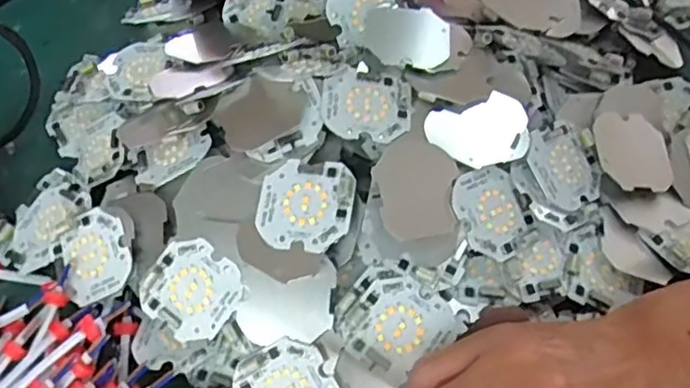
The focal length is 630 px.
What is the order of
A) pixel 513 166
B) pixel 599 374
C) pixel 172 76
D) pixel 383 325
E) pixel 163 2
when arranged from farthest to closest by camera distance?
pixel 163 2 → pixel 172 76 → pixel 513 166 → pixel 383 325 → pixel 599 374

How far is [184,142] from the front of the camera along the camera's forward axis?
35.6 cm

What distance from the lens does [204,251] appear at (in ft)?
1.044

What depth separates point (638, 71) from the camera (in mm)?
388

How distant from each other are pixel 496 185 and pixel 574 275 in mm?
61

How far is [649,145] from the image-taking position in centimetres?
35.8

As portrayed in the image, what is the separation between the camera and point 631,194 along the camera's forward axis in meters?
0.346

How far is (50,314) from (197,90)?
14.1 cm

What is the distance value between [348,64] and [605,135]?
0.148 metres

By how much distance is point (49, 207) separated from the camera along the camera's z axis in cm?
36.9

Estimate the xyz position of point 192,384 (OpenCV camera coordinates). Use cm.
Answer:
(-7.9, 9.9, 32.9)

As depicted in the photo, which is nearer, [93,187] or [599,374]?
[599,374]

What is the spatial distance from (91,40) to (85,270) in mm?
195

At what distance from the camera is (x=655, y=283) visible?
327 mm

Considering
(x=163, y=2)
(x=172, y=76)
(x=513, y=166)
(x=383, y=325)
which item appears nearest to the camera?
(x=383, y=325)

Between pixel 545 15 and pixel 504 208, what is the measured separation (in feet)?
0.429

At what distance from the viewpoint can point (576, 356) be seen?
0.254 m

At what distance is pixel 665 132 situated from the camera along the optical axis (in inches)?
14.41

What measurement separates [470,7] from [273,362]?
238 millimetres

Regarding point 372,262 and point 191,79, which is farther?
point 191,79

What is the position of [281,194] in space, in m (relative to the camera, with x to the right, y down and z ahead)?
(-0.032, 0.000, 0.319)

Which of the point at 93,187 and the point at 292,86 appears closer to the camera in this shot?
the point at 292,86

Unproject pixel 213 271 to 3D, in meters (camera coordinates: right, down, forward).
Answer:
(-0.066, 0.039, 0.317)
